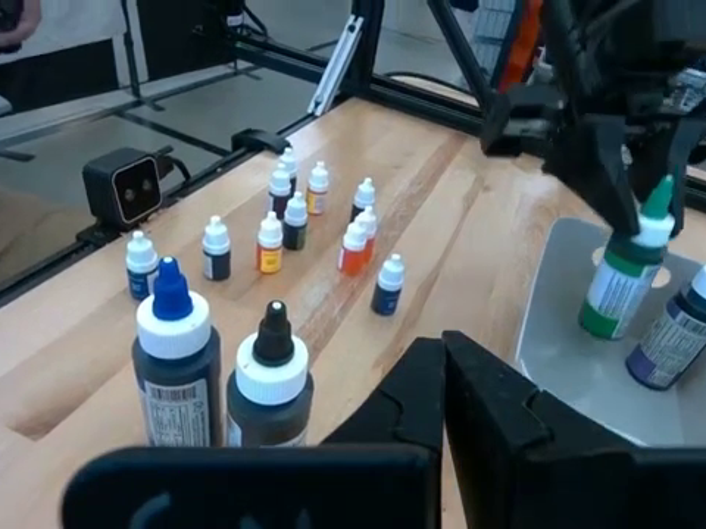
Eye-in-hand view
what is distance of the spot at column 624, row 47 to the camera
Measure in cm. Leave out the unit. 27.6
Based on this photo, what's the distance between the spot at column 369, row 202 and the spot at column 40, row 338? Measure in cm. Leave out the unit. 25.3
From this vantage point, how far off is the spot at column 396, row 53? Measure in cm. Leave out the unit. 339.0
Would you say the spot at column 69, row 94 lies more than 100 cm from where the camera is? yes
